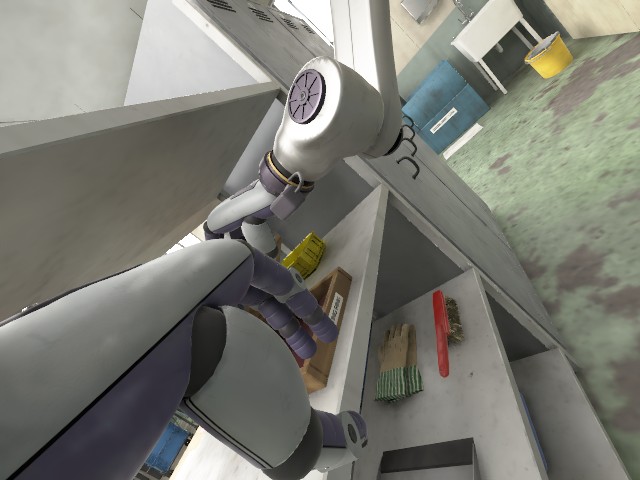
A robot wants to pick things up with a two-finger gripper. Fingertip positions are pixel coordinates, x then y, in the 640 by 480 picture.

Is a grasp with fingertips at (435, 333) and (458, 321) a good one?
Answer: Yes

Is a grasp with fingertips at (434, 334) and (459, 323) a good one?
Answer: Yes

